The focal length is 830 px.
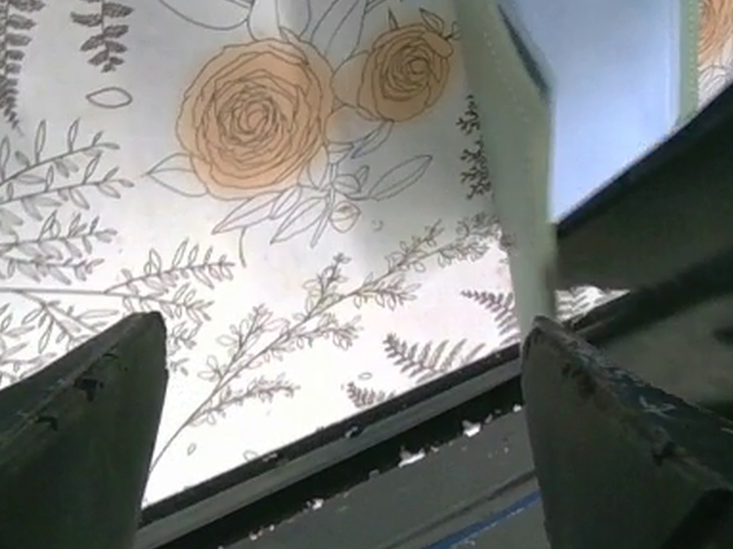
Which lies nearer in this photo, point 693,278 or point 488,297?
point 693,278

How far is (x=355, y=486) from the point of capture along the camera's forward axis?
11.54 inches

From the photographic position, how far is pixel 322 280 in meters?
0.233

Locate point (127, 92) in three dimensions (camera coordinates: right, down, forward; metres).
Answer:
(-0.052, -0.039, 0.175)

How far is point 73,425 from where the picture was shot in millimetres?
100

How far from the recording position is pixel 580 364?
0.383 ft

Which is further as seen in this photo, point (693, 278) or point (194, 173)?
point (194, 173)

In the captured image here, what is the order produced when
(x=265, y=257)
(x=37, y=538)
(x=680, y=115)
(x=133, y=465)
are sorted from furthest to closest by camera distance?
(x=680, y=115)
(x=265, y=257)
(x=133, y=465)
(x=37, y=538)

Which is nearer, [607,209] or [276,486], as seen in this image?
[607,209]

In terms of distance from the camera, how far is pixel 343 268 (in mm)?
235

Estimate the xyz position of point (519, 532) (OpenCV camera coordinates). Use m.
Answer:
(0.067, 0.112, 0.368)

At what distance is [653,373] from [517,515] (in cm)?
22.7

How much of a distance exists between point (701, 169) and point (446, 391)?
148 mm

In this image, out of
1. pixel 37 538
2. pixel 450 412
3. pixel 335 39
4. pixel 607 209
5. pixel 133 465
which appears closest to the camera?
pixel 37 538

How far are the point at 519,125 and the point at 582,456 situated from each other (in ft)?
0.368

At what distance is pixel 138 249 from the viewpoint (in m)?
0.197

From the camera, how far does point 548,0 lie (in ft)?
0.678

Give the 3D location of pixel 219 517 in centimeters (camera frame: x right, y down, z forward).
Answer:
(-4.8, 7.8, 26.8)

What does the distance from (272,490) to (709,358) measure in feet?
0.552

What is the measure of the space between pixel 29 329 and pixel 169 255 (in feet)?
0.121

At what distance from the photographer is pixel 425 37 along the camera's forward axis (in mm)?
206

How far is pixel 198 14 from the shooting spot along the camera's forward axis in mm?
173

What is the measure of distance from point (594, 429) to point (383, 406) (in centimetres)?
17.6
